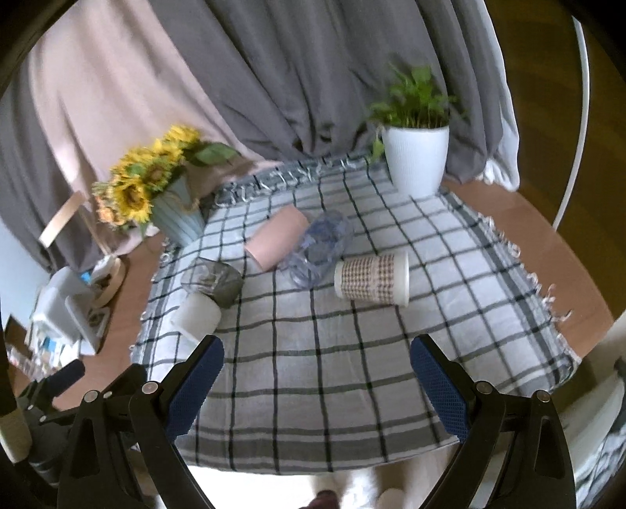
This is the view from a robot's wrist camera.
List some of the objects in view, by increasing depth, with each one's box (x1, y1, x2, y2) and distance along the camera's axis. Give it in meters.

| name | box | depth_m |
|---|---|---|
| checkered tablecloth | [132, 165, 579, 474] | 0.269 |
| brown patterned paper cup | [334, 251, 409, 307] | 0.277 |
| white cup | [171, 292, 221, 343] | 0.313 |
| yellow sunflower bouquet | [92, 125, 239, 230] | 0.336 |
| clear plastic bottle | [279, 211, 354, 289] | 0.339 |
| green potted plant | [371, 67, 455, 199] | 0.342 |
| pink cup | [245, 205, 309, 271] | 0.381 |
| white plant pot | [383, 126, 449, 199] | 0.385 |
| light blue vase | [151, 174, 205, 247] | 0.460 |

